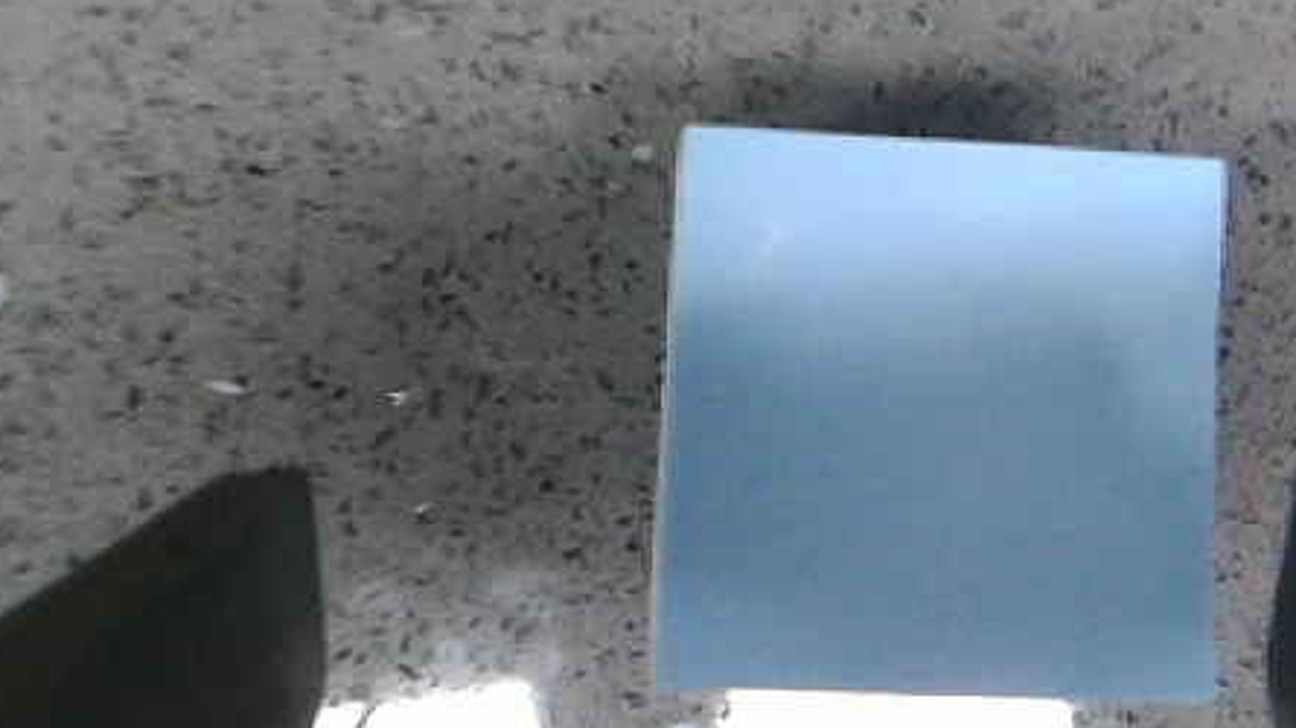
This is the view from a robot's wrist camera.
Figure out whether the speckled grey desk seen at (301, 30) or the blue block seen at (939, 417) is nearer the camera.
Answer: The blue block.
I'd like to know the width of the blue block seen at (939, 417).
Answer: 0.060 meters.
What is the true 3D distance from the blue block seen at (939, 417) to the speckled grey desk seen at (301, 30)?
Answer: 0.115 meters.
